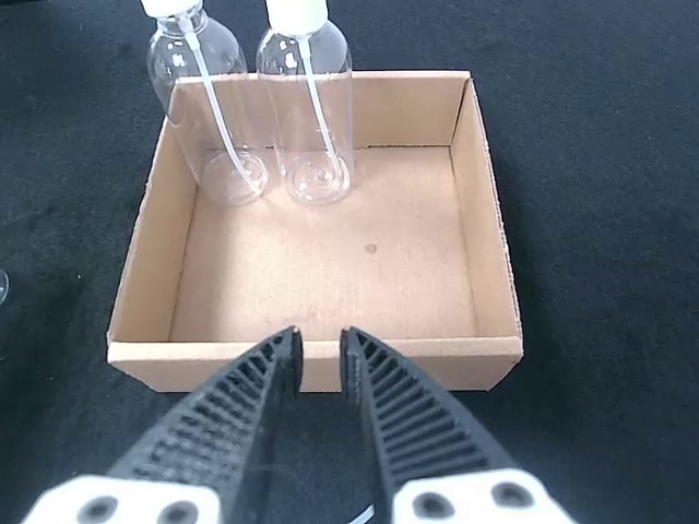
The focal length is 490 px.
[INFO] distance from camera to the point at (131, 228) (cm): 28
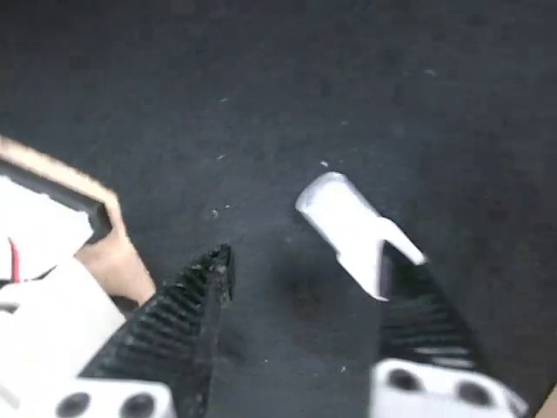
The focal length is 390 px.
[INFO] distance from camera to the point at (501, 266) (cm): 15
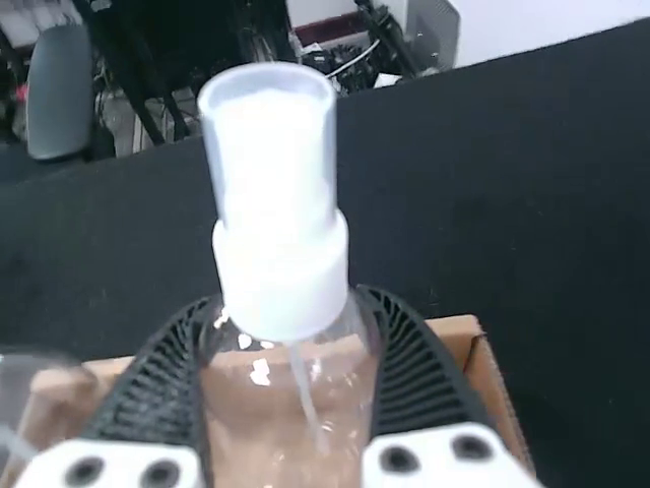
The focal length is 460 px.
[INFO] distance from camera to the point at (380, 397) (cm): 9
